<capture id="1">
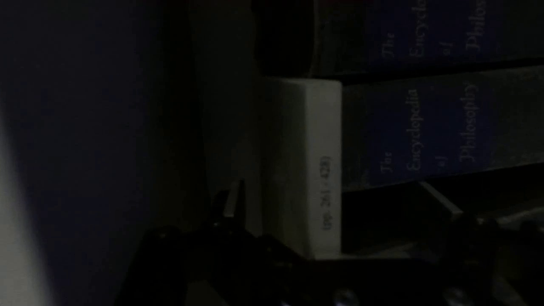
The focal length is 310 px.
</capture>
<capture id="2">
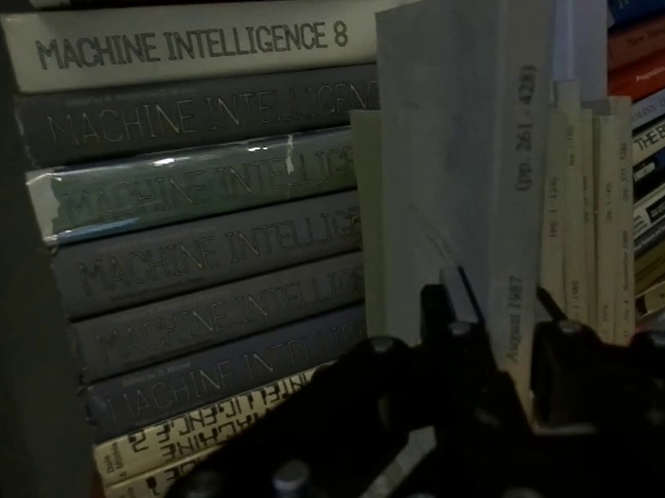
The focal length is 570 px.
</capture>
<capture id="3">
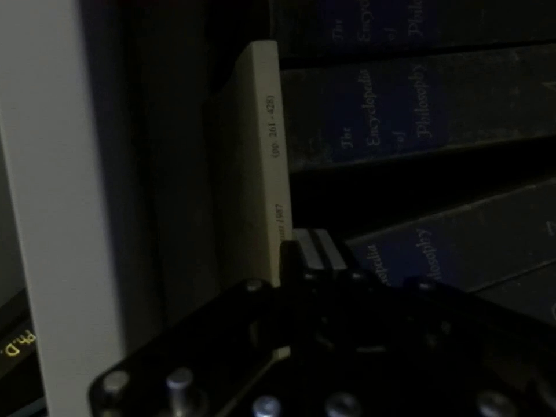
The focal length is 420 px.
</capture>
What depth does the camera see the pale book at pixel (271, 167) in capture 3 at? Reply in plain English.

The camera is 16.5cm from the pale book at pixel (271, 167) in capture 3.

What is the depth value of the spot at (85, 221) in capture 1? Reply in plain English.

7.3cm from the camera.

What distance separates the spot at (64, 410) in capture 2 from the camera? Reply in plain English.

It's about 51.5cm away.

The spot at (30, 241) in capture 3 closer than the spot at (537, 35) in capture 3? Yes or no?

Yes

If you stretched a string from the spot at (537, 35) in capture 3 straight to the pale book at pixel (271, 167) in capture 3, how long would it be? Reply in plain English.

About 18.1cm, straight-line.

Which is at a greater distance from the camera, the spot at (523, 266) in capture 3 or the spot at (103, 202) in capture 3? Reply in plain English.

The spot at (523, 266) in capture 3, I'd say.

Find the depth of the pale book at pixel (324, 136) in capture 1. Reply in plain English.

It's 11.4cm away.

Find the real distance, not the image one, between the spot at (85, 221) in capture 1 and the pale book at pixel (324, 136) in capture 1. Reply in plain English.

7.8cm

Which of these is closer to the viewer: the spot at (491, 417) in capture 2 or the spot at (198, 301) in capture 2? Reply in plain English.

The spot at (491, 417) in capture 2 is nearer the lens.

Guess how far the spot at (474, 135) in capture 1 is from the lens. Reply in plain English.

It's 15.3cm away.

